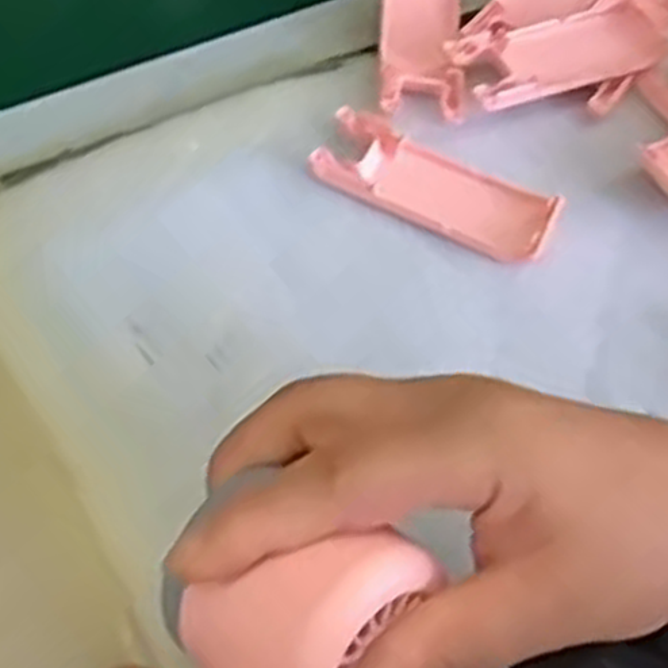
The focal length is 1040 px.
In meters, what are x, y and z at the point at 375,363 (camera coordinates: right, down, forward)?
(0.015, 0.011, 0.422)

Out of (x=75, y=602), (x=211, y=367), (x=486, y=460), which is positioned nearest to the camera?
(x=486, y=460)

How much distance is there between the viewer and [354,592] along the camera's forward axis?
25.3cm

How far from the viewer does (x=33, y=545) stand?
36.0cm

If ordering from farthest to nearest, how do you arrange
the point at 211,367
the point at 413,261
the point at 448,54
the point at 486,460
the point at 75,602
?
the point at 448,54
the point at 413,261
the point at 211,367
the point at 75,602
the point at 486,460

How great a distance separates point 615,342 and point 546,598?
0.682 feet

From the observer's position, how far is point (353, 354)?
1.388 feet

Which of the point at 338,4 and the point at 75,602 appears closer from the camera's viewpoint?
the point at 75,602

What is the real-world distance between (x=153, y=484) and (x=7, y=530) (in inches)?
2.16

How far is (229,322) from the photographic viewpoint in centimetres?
42.1

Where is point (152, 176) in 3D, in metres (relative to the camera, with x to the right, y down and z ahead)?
(-0.080, -0.069, 0.447)

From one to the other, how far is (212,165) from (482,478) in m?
0.247

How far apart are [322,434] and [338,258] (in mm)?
177

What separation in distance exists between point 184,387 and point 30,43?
1.391ft

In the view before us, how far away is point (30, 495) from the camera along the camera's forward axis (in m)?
0.369

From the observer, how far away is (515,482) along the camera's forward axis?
252mm

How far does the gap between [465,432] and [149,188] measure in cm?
23.4

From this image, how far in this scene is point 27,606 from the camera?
34.7 centimetres

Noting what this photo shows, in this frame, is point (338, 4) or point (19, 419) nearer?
point (19, 419)

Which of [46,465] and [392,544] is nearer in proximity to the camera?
[392,544]

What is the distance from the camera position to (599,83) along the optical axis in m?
0.517

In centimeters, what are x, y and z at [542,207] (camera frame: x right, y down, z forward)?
(8.9, -5.5, 46.8)

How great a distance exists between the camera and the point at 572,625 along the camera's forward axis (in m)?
0.257
